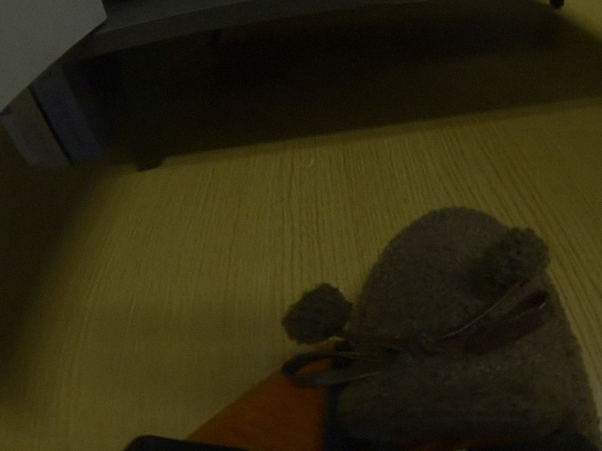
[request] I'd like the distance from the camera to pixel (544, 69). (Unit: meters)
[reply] 0.301
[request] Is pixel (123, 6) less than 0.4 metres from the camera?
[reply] yes
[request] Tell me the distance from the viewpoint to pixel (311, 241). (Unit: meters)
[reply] 0.231
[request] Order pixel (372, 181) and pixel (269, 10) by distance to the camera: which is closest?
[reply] pixel (269, 10)
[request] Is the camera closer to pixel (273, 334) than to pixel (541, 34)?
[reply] yes
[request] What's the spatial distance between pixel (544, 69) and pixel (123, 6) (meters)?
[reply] 0.350
